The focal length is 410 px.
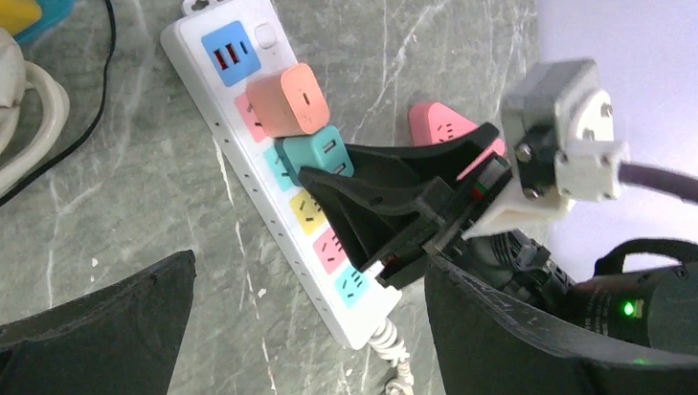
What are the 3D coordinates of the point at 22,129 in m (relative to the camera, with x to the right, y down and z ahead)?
(-0.179, -0.037, 0.216)

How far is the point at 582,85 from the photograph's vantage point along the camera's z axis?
0.16 metres

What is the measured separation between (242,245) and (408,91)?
0.829ft

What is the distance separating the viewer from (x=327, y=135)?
277 mm

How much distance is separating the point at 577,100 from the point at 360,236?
144mm

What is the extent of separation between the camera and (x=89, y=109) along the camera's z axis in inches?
9.46

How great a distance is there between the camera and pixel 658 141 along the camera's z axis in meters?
0.66

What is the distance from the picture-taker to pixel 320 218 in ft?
1.09

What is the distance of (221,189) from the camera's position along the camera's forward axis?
30.4cm

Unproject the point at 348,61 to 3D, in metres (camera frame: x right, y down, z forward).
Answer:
(-0.001, -0.126, 0.391)

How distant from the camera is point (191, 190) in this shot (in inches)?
11.32

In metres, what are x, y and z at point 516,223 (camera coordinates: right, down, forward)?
(0.075, 0.012, 0.189)

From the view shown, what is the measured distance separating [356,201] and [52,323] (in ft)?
0.59

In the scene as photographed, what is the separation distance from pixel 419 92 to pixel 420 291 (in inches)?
8.98

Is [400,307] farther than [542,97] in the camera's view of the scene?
Yes

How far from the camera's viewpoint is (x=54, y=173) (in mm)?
228

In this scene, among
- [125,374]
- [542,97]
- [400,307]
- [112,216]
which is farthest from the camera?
[400,307]

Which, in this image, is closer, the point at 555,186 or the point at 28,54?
the point at 555,186

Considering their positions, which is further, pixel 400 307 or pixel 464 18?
pixel 464 18

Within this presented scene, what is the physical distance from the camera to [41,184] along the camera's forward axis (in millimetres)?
224

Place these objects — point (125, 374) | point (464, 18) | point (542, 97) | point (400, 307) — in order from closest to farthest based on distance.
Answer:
point (125, 374) → point (542, 97) → point (400, 307) → point (464, 18)

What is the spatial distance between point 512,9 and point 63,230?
634 millimetres

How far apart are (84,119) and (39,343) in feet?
0.70
